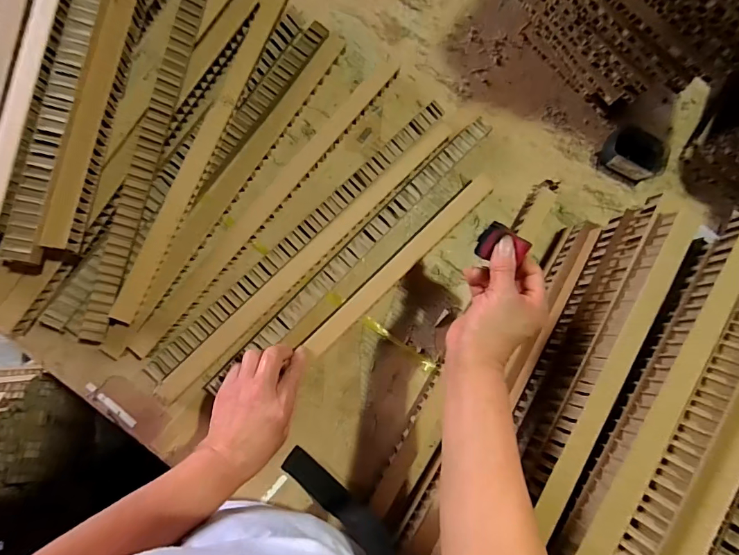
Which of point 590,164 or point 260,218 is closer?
point 260,218

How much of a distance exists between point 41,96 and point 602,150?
0.696 meters

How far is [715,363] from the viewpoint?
36.8cm

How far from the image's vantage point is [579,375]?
1.346 feet

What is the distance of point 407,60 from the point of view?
1.979ft

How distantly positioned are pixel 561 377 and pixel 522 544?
17.9 centimetres

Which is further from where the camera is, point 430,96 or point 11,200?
point 430,96

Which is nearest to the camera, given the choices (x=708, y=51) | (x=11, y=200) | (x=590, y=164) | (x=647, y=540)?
(x=647, y=540)

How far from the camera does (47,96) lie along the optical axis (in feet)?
1.450

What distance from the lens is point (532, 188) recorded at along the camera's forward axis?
1.913 ft

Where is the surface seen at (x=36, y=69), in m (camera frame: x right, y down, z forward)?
(-0.352, -0.220, 0.445)

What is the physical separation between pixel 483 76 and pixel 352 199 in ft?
0.896

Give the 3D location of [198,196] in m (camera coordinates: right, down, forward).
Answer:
(-0.211, -0.100, 0.519)

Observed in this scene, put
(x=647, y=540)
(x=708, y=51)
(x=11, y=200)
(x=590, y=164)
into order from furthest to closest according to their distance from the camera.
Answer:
(x=590, y=164)
(x=708, y=51)
(x=11, y=200)
(x=647, y=540)

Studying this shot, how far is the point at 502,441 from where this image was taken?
0.346 meters

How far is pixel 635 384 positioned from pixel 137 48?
65.9cm

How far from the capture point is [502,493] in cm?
32.5

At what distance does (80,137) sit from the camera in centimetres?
44.8

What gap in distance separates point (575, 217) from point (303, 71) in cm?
42.0

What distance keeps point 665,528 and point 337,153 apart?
51.8cm

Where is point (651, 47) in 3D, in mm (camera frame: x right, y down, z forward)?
(339, -276, 506)

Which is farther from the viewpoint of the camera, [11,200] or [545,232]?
[545,232]

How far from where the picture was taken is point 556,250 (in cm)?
56.6
